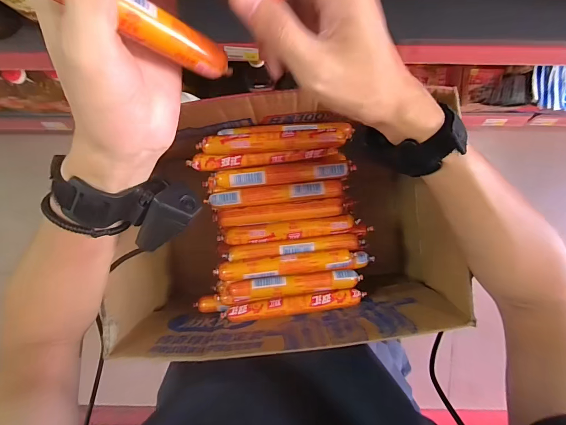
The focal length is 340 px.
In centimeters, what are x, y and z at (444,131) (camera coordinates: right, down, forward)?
(11.2, -5.6, 23.4)

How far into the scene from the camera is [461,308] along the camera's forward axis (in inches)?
13.12

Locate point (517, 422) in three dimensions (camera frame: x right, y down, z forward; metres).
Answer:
(0.187, 0.167, 0.269)

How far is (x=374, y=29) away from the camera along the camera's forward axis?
197mm

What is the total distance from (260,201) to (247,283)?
93 mm

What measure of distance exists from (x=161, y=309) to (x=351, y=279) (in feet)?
0.860

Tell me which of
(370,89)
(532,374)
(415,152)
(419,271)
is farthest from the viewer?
(419,271)

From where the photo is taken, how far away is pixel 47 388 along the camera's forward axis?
0.276 metres

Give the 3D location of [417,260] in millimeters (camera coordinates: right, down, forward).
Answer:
(177, 63, 442)

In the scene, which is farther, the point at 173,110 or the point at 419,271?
the point at 419,271

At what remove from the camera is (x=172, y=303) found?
49.2 cm

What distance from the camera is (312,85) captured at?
0.205 meters

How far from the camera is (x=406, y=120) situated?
0.232m

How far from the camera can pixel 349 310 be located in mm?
386

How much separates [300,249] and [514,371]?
225 millimetres

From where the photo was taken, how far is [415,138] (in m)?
0.243

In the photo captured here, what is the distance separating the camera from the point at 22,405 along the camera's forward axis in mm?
266

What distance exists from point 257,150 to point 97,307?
0.746ft

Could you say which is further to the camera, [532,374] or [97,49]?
[532,374]

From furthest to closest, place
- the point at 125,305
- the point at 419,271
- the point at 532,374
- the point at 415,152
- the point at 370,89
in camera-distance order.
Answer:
the point at 419,271 > the point at 125,305 > the point at 532,374 > the point at 415,152 > the point at 370,89

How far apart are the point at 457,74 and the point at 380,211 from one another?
498mm

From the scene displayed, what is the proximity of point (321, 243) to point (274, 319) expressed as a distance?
0.338ft

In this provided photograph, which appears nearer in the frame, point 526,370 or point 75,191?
point 75,191
